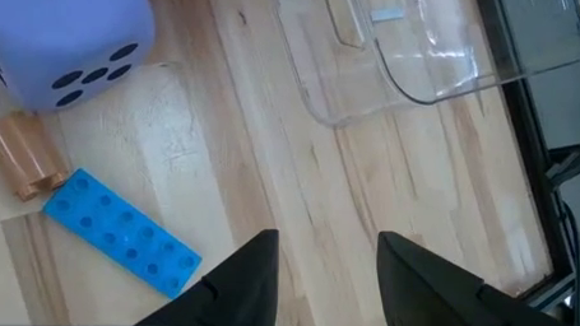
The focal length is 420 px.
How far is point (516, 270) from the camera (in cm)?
44.4
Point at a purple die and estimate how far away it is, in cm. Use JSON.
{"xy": [49, 3], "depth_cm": 18.9}
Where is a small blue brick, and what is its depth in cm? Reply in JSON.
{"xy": [84, 205], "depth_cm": 24.7}
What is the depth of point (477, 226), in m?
0.425
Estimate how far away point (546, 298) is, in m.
0.432
